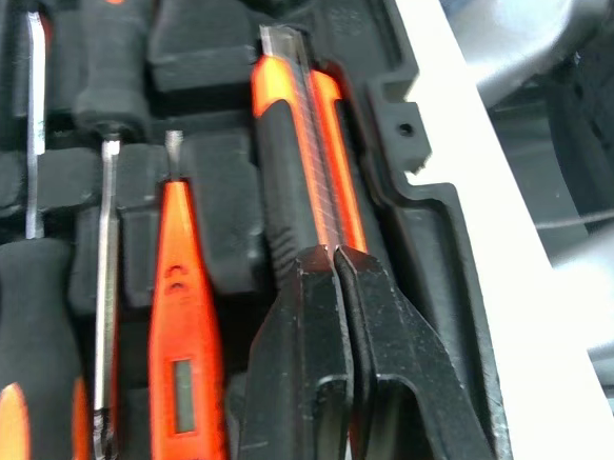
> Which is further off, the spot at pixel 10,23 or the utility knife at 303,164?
spot at pixel 10,23
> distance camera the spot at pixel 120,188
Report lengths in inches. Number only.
4.7
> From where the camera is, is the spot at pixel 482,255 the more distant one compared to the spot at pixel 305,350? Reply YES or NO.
YES.
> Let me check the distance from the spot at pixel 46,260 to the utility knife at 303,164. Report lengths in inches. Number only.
3.0
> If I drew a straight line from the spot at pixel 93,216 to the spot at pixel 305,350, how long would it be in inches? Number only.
3.5
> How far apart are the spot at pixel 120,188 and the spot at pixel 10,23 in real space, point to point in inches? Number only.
3.2
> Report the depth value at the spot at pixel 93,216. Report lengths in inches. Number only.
4.7
